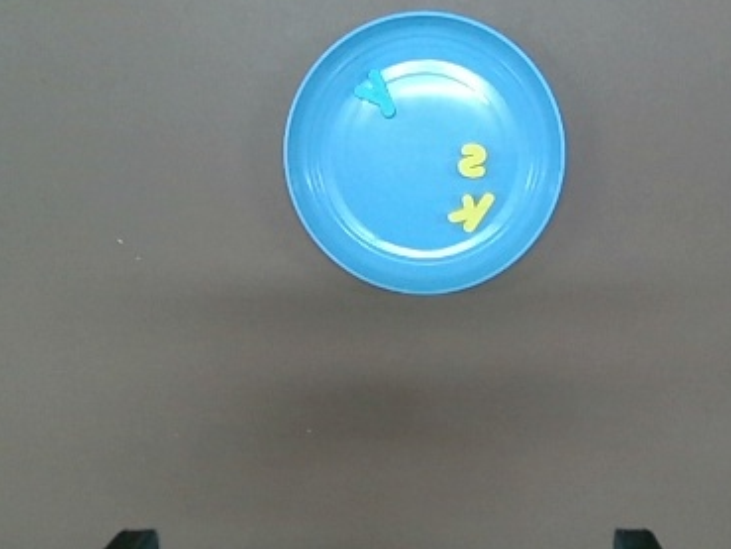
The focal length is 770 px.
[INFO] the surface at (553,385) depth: 0.587 meters
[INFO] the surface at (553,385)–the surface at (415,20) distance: 0.290 meters
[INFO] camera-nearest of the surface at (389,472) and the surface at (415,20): the surface at (415,20)
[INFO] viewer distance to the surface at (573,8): 0.531 meters
